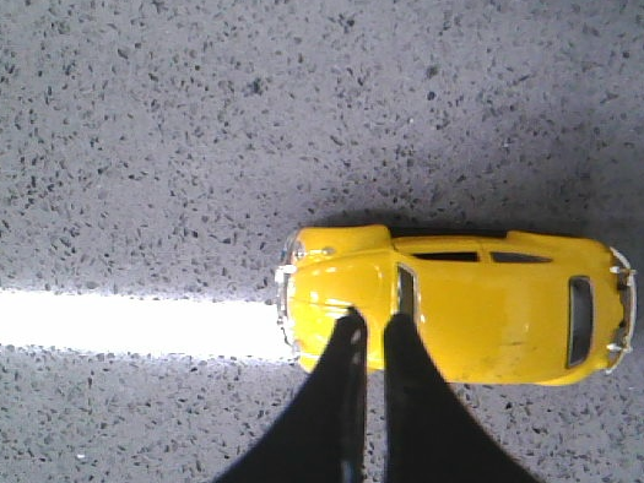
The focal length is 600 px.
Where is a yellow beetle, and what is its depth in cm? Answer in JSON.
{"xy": [515, 307], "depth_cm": 16.7}
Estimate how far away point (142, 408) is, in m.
0.208
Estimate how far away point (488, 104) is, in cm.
20.4
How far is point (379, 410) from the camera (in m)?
0.094
